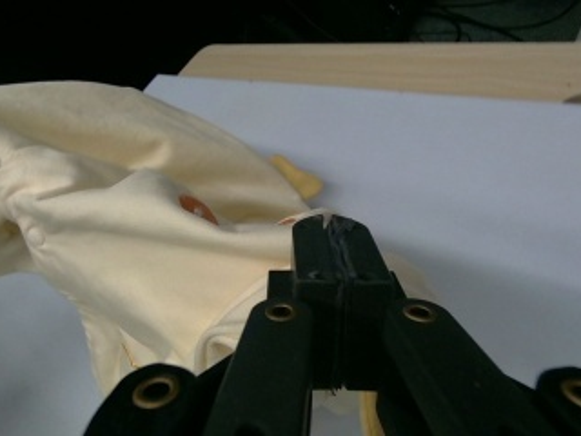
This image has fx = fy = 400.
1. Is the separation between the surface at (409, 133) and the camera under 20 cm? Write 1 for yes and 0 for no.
0
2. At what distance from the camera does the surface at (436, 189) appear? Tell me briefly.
29.9 cm.
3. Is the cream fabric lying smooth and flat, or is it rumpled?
The cream fabric is rumpled, with visible folds and creases.
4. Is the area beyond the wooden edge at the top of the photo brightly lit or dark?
The area beyond the wooden edge is mostly dark.
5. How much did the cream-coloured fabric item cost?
The photo can't tell us what the cream fabric item cost.
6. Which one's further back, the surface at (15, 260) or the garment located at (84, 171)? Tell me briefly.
Looks like the surface at (15, 260).
